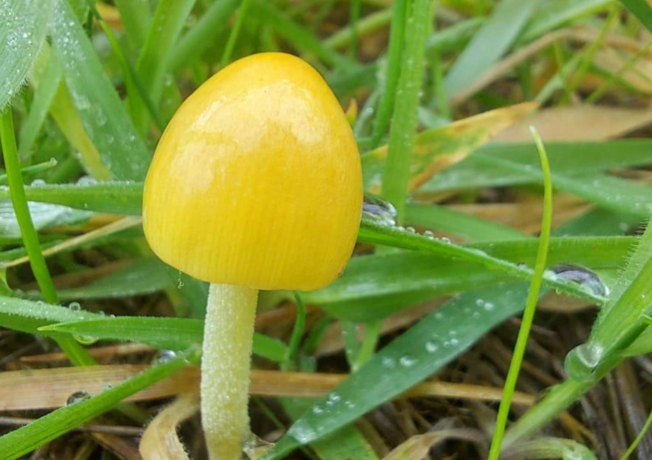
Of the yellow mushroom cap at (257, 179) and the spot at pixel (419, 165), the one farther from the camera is the spot at pixel (419, 165).
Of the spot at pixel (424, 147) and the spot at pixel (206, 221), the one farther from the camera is the spot at pixel (424, 147).
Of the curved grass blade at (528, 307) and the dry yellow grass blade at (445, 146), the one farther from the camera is the dry yellow grass blade.
